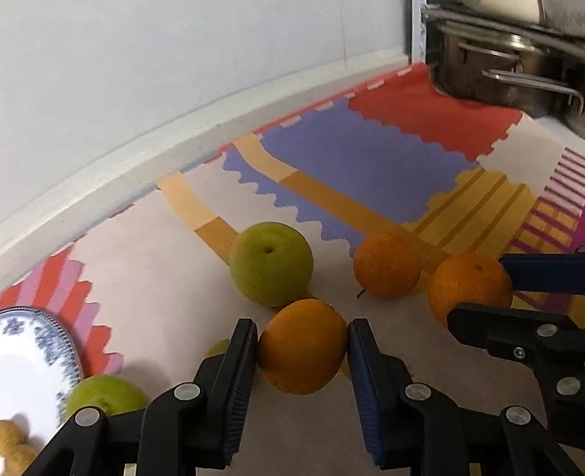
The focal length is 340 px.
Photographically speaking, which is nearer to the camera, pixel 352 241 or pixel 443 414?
pixel 443 414

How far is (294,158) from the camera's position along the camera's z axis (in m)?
0.329

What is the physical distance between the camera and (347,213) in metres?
0.263

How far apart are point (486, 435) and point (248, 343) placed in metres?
0.076

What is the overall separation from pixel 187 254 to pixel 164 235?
0.036 metres

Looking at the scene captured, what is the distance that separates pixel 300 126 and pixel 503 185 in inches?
8.65

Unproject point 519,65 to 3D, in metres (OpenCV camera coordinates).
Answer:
(0.277, -0.215, 0.310)

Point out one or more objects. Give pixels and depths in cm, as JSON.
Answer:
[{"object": "green apple", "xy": [270, 262], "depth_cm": 18.0}, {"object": "orange", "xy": [303, 346], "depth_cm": 11.4}, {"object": "blue-rimmed plate", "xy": [48, 329], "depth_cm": 19.5}, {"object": "patterned mat", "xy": [415, 153], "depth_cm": 31.5}]

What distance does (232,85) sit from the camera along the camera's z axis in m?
0.321

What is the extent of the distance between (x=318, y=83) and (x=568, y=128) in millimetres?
359

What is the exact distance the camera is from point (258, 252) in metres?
0.182

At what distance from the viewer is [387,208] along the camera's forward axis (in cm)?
26.0

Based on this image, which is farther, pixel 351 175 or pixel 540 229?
pixel 351 175

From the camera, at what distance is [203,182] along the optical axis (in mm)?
312

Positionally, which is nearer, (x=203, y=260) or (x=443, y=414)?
(x=443, y=414)

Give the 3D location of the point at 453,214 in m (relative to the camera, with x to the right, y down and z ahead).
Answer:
(0.127, -0.019, 0.246)

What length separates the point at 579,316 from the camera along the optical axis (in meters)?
0.161

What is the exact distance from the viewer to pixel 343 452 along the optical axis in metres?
0.138
